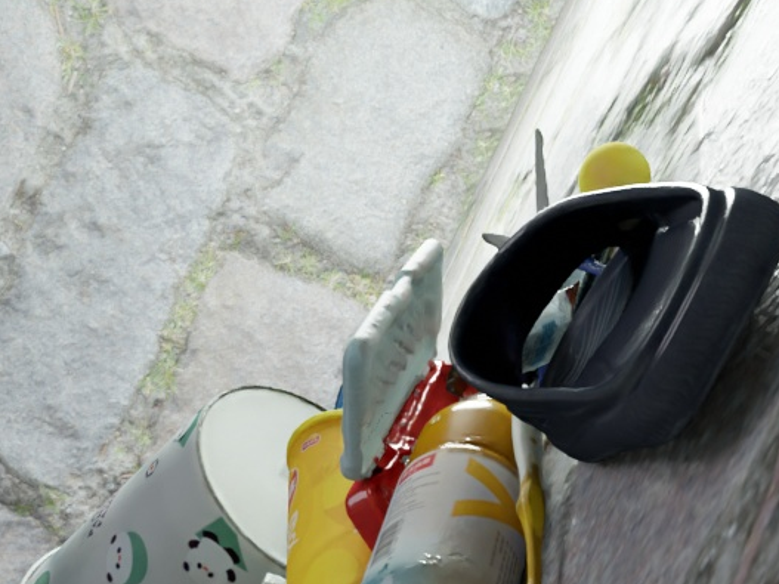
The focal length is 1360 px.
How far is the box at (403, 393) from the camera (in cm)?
77.1
